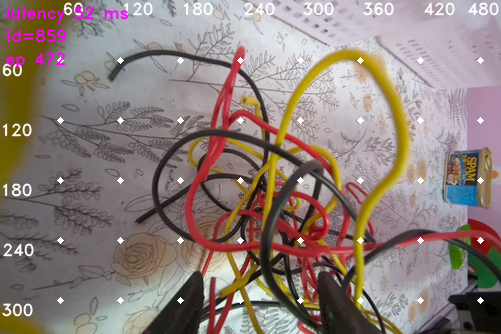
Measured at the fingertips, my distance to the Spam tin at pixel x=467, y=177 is 44.3 cm.
